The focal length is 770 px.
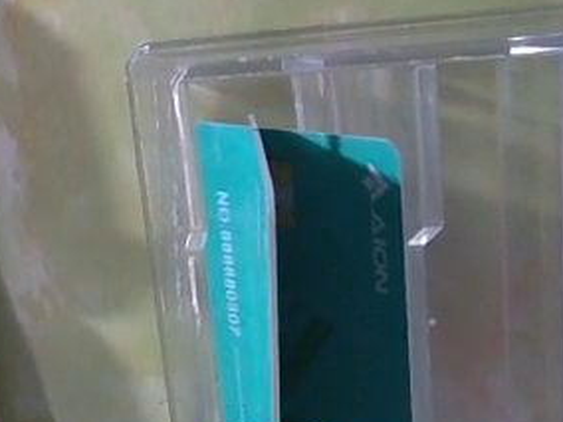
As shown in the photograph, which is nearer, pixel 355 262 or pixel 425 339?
pixel 355 262

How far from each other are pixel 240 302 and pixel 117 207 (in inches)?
1.76

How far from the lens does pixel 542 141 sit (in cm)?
14.8

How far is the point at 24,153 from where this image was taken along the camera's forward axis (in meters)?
0.15

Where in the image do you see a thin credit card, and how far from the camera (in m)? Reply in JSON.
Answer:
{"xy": [272, 284], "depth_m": 0.108}

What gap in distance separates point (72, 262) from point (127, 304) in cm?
1.4

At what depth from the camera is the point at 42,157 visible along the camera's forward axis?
15.5cm

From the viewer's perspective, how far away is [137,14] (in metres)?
0.15

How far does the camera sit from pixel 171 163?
153 millimetres

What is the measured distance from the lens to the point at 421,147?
0.491ft

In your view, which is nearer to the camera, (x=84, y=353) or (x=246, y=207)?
(x=246, y=207)

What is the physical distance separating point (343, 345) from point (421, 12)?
0.216 feet

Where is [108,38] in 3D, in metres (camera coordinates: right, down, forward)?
(-0.034, -0.034, 0.148)

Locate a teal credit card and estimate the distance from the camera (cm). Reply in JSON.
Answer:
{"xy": [347, 284], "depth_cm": 11.3}

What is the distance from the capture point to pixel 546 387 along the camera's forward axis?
161 millimetres

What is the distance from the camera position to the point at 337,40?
0.478 feet

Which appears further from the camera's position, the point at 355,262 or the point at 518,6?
the point at 518,6

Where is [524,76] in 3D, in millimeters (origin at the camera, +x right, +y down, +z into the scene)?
(46, -26, 146)
